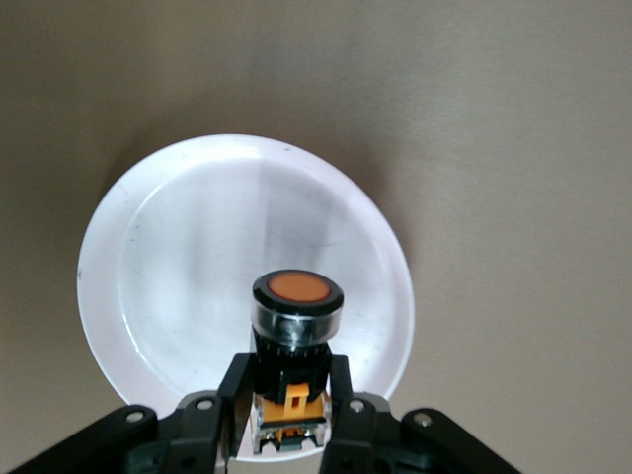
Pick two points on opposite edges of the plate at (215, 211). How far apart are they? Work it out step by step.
Real size ≈ 18.1 cm
Edges: (77, 286), (404, 257)
Size in the image = √((404 − 77)² + (286 − 257)²) = 328 px
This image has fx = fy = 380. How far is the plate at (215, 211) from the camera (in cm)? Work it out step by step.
Depth = focal length × real size ÷ size in the image = 380 × 18.1 ÷ 328 = 21.0 cm
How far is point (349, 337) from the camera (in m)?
0.219
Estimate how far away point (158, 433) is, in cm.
11.1
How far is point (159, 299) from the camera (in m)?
0.227
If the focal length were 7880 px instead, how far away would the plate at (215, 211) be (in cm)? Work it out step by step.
Depth = focal length × real size ÷ size in the image = 7880 × 18.1 ÷ 328 = 434.8 cm
